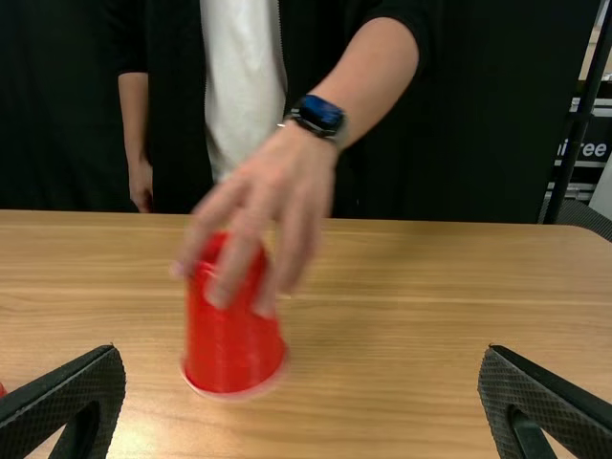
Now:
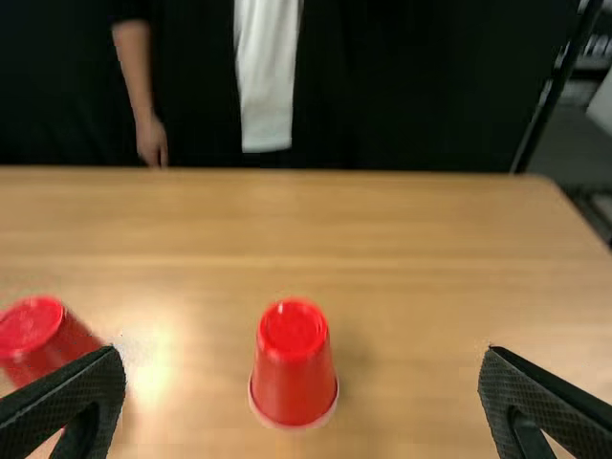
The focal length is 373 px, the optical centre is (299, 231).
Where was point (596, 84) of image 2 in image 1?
[593, 184]
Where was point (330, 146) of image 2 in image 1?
[339, 200]
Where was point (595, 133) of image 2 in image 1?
[605, 224]
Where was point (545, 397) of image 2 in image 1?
on the gripper
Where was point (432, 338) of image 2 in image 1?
hidden
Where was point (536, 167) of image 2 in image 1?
hidden
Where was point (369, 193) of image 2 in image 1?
[385, 236]
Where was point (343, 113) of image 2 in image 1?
[352, 164]
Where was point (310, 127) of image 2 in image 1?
hidden
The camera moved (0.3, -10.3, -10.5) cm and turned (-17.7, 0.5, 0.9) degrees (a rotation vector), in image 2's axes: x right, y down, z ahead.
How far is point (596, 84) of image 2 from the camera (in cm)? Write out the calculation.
Match in image 1: (593, 184)
Lens distortion: small
Without the rotation = (593, 184) rotated by (17.7, -0.5, -0.9) degrees = (614, 54)
Shift in y = 54 − 84 = -30 px
Pixels from centre = 54 − 231 = -177 px
Depth = (focal length × move down − pixels from centre × move ahead) ÷ shift = (373 × (-10.3) − (-177) × (-10.5)) ÷ (-30) = (-3841.9 − 1858.5) ÷ (-30) = -5700.4 ÷ (-30) = 190.0 cm
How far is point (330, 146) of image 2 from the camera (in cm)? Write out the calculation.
Match in image 1: (339, 200)
Lens distortion: small
Without the rotation = (339, 200) rotated by (17.7, -0.5, -0.9) degrees = (337, 76)
Shift in y = 76 − 146 = -70 px
Pixels from centre = 76 − 231 = -155 px
Depth = (focal length × move down − pixels from centre × move ahead) ÷ shift = (373 × (-10.3) − (-155) × (-10.5)) ÷ (-70) = (-3841.9 − 1627.5) ÷ (-70) = -5469.4 ÷ (-70) = 78.1 cm
